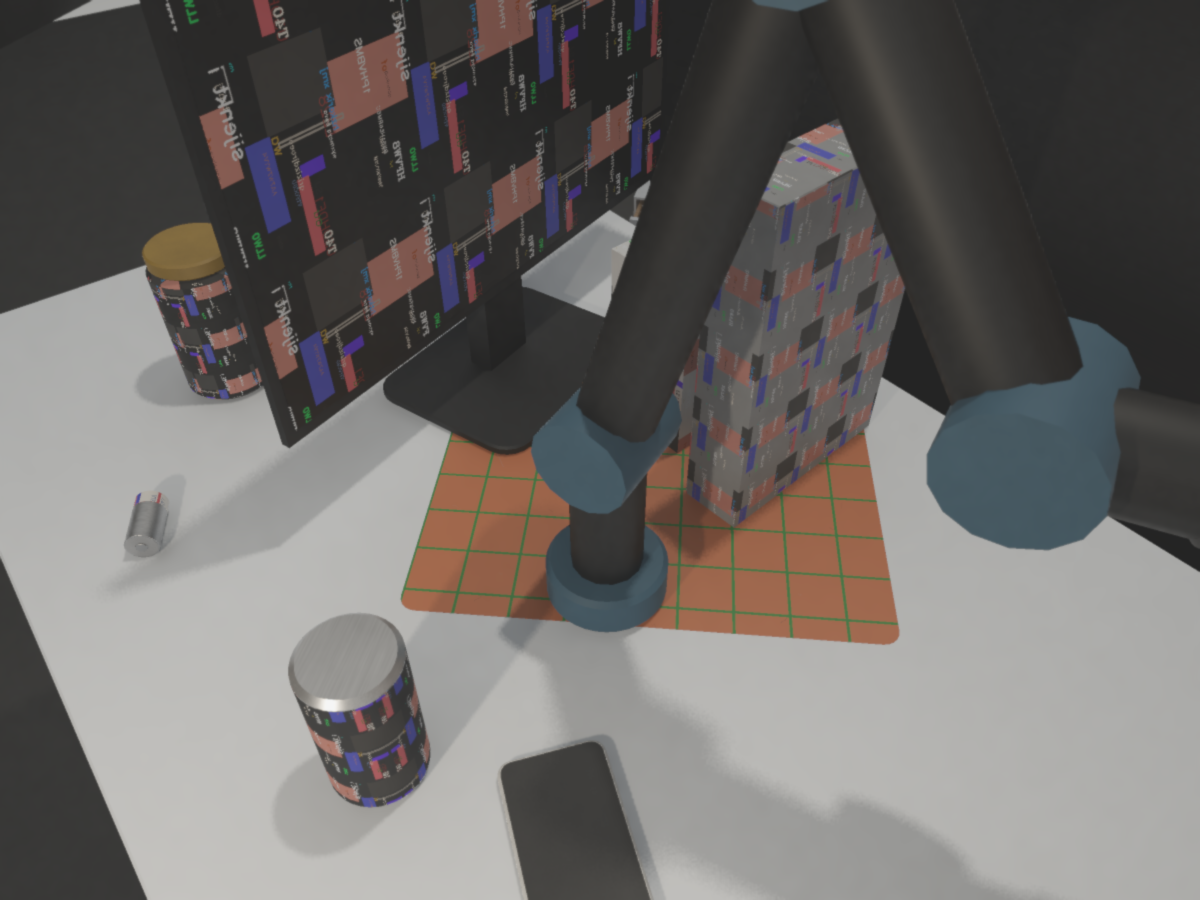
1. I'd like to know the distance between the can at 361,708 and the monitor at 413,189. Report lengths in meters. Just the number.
0.382
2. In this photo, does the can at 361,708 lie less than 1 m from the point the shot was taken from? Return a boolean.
true
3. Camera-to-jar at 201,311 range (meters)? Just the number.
0.808
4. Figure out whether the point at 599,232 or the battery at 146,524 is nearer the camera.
battery at 146,524
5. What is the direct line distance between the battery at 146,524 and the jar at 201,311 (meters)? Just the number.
0.195
